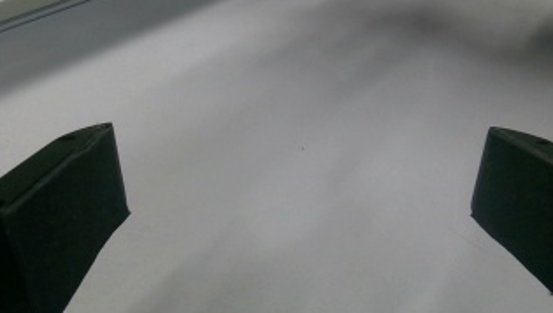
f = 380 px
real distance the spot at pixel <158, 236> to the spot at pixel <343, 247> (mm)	69
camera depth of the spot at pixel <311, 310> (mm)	130
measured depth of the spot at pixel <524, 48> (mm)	248
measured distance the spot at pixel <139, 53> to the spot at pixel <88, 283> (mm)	119
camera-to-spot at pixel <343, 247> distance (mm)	145
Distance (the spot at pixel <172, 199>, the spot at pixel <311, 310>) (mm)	65
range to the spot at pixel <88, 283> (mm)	125
